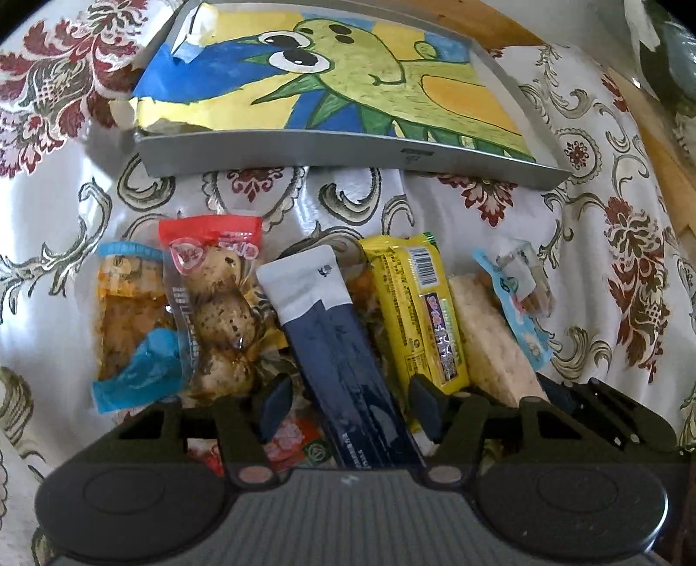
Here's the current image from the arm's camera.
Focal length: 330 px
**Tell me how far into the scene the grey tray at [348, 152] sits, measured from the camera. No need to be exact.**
18 cm

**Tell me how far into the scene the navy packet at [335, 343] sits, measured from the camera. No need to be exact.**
15 cm

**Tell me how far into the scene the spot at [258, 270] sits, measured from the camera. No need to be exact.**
16 cm

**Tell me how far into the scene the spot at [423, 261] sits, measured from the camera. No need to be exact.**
18 cm

